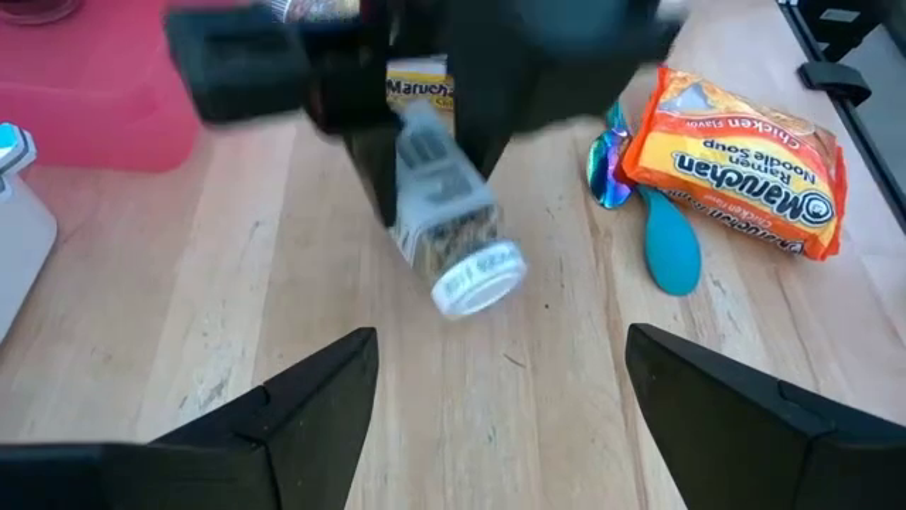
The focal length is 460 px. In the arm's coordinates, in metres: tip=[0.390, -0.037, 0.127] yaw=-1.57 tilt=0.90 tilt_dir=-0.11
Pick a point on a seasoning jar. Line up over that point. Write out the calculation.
Seasoning jar: at (470, 262)
Going straight down, the gripper lands at: (441, 438)
Error right in the picture ≈ 0.004 m
Error up in the picture ≈ 0.057 m
Picture right, in the arm's axes = (cos(yaw), sin(yaw)) = (cos(-1.57), sin(-1.57)) = (0.001, -1.000)
Picture up, in the arm's axes = (-sin(yaw), cos(yaw)) = (1.000, 0.001)
Move = error right × picture right + error up × picture up = 0.004 × (0.001, -1.000) + 0.057 × (1.000, 0.001) = (0.057, -0.004) m
Target = tip + move = (0.390, -0.037) + (0.057, -0.004) = (0.447, -0.041) m
Length of the move = √(0.057² + (-0.004)²) = 0.057 m
Lined up already (within 0.02 m)? 0.057 ≥ 0.02, so no
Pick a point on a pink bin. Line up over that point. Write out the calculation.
Pink bin: at (105, 65)
Going straight down, the gripper lands at: (441, 438)
Error right in the picture ≈ -0.229 m
Error up in the picture ≈ 0.223 m
Picture right, in the arm's axes = (cos(yaw), sin(yaw)) = (cos(-1.57), sin(-1.57)) = (0.001, -1.000)
Picture up, in the arm's axes = (-sin(yaw), cos(yaw)) = (1.000, 0.001)
Move = error right × picture right + error up × picture up = -0.229 × (0.001, -1.000) + 0.223 × (1.000, 0.001) = (0.223, 0.229) m
Target = tip + move = (0.390, -0.037) + (0.223, 0.229) = (0.613, 0.192) m
Length of the move = √(0.223² + 0.229²) = 0.320 m
Lined up already (within 0.02 m)? 0.320 ≥ 0.02, so no
